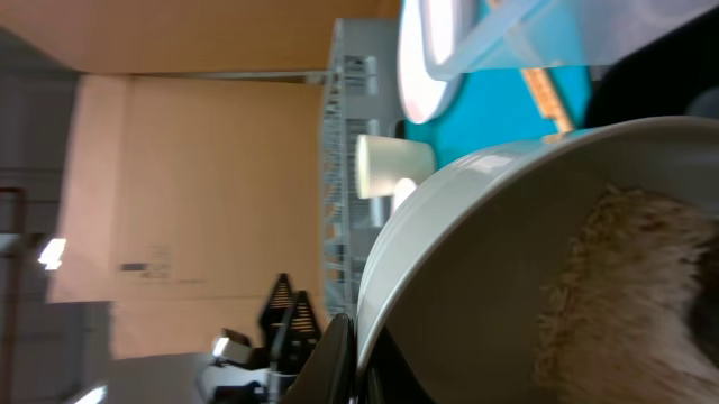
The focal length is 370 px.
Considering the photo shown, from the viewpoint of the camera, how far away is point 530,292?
0.127 m

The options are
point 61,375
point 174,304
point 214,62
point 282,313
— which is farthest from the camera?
point 61,375

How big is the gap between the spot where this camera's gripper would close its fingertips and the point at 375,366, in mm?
29

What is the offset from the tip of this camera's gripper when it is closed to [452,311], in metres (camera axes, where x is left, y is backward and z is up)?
(-0.032, -0.026, -0.002)

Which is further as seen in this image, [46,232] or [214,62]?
[46,232]

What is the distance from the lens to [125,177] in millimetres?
1032

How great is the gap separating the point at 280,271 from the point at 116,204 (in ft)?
1.627

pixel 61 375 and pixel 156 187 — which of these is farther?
pixel 61 375

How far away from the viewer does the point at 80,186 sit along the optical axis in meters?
1.011

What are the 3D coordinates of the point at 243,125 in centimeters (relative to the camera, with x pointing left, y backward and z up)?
(34.3, -110.4, 22.9)

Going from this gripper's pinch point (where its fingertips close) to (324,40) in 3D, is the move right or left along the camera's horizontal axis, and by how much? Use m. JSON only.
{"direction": "left", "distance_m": 0.076}

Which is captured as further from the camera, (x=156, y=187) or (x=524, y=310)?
(x=156, y=187)

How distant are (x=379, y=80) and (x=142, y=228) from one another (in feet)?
2.795

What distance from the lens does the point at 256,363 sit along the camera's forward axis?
0.483 metres

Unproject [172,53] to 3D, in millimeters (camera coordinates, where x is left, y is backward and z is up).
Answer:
(450, -886, 361)

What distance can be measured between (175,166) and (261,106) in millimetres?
308

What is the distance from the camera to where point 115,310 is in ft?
3.239

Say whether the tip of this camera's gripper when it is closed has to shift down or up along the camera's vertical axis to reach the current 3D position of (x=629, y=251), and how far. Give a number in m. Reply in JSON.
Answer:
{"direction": "up", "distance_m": 0.019}

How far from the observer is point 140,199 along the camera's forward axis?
1031 millimetres

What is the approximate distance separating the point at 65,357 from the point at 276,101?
8.807 feet

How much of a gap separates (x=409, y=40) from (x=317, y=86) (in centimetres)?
72.7

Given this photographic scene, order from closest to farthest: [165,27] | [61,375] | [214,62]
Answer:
[165,27]
[214,62]
[61,375]

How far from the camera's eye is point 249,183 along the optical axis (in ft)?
3.562

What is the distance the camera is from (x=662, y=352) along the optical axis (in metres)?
0.113

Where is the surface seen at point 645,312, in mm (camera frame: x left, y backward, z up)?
(-92, -115, -36)

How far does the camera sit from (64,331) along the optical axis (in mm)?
2555

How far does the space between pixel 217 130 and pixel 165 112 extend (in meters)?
0.156
